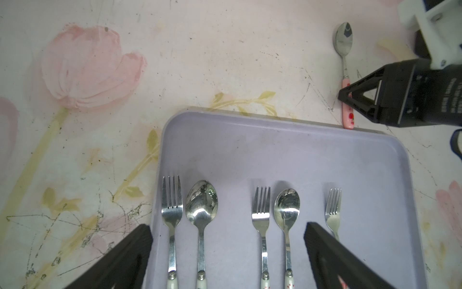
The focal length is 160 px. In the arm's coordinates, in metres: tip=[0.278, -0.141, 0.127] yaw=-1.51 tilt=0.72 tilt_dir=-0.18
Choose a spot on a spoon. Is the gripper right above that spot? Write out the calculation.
Spoon: at (201, 199)
Going straight down, the gripper lands at: (211, 208)
Error right in the picture ≈ -0.012 m
Error up in the picture ≈ 0.011 m
Picture right, in the arm's axes = (cos(yaw), sin(yaw)) = (cos(-1.51), sin(-1.51)) = (0.061, -0.998)
Picture up, in the arm's axes = (-sin(yaw), cos(yaw)) = (0.998, 0.061)
Move = error right × picture right + error up × picture up = -0.012 × (0.061, -0.998) + 0.011 × (0.998, 0.061) = (0.010, 0.013) m
New position = tip + move = (0.278, -0.141) + (0.010, 0.013) = (0.288, -0.128) m
Length of the move = √(0.010² + 0.013²) = 0.016 m
Lined up (within 0.02 m)? 0.016 < 0.02, so yes
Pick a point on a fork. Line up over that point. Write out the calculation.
Fork: at (260, 208)
Going straight down, the gripper lands at: (211, 208)
Error right in the picture ≈ 0.066 m
Error up in the picture ≈ -0.004 m
Picture right, in the arm's axes = (cos(yaw), sin(yaw)) = (cos(-1.51), sin(-1.51)) = (0.061, -0.998)
Picture up, in the arm's axes = (-sin(yaw), cos(yaw)) = (0.998, 0.061)
Move = error right × picture right + error up × picture up = 0.066 × (0.061, -0.998) + (-0.004) × (0.998, 0.061) = (0.000, -0.066) m
New position = tip + move = (0.278, -0.141) + (0.000, -0.066) = (0.278, -0.207) m
Length of the move = √(0.000² + (-0.066)²) = 0.066 m
Lined up to begin with (within 0.02 m)? 0.066 ≥ 0.02, so no
